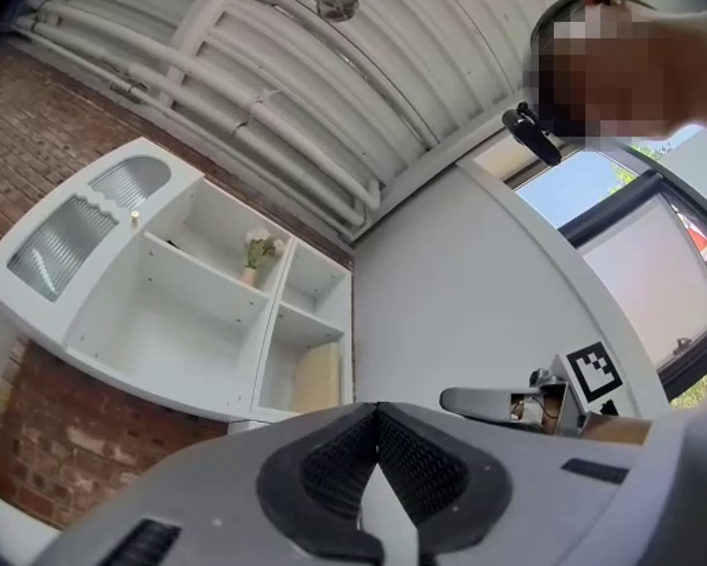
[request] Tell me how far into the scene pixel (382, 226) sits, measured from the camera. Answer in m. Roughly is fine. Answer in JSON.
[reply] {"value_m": 1.8}
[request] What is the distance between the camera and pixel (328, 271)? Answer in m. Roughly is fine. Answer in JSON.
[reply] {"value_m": 1.0}
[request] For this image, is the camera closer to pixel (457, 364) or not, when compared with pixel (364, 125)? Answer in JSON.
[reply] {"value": true}
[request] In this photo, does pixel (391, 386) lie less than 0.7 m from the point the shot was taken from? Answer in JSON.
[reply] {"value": false}
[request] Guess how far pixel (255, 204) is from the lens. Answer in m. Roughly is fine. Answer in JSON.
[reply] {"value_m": 1.3}
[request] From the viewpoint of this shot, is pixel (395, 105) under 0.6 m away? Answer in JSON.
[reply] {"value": false}
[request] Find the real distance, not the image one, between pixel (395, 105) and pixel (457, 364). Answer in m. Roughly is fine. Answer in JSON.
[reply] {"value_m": 1.8}
